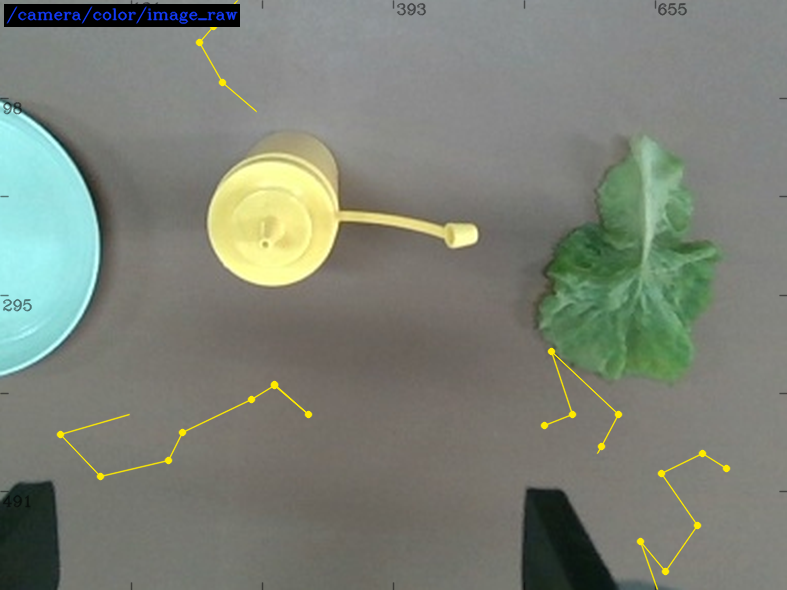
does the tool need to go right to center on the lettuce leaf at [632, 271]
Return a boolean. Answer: true
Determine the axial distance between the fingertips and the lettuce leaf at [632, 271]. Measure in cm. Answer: 36.4
